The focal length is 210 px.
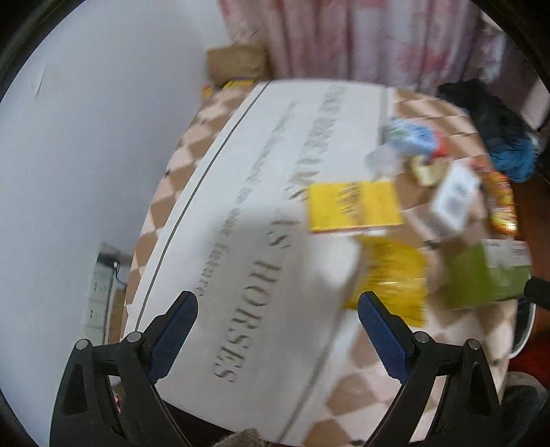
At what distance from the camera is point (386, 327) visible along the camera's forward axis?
0.074 m

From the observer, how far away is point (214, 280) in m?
0.211

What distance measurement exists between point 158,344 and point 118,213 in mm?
667

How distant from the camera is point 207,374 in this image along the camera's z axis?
0.575ft

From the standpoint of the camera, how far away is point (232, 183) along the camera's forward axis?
0.826 feet

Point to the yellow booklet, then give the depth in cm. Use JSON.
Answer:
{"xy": [354, 205], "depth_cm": 20.4}

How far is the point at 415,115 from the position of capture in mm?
246

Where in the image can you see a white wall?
(86, 155)

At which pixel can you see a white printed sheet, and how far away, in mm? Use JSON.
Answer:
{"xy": [261, 220], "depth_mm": 226}

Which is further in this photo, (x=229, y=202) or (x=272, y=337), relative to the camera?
(x=229, y=202)

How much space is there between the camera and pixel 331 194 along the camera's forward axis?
0.214m

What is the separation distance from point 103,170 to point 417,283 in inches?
29.12

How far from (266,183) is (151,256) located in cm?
17.4

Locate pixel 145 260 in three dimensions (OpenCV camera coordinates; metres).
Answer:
(-0.171, 0.036, 0.237)

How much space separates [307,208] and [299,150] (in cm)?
8.4

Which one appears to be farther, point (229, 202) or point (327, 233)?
point (229, 202)

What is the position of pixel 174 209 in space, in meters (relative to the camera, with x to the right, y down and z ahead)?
(-0.136, -0.032, 0.257)

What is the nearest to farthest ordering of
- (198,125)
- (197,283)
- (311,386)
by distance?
(311,386)
(197,283)
(198,125)

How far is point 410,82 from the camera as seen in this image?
70.6cm

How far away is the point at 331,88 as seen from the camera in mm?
294
